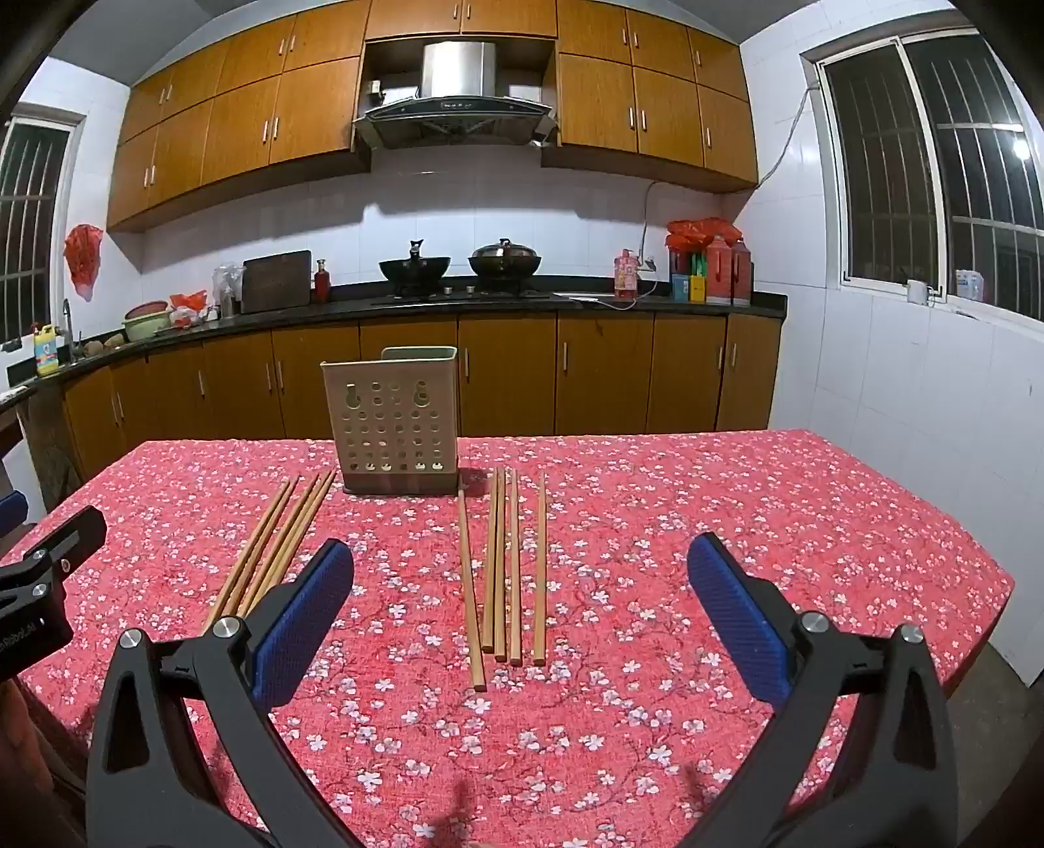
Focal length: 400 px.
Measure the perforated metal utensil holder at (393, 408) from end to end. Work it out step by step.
Physical size ≈ 16.0 cm
Edge pixels: (389, 348), (390, 495)
Apparent size = sqrt((390 - 389)^2 + (495 - 348)^2) = 147 px
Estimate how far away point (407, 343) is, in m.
1.48
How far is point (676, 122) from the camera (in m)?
1.47
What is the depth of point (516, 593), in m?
0.28
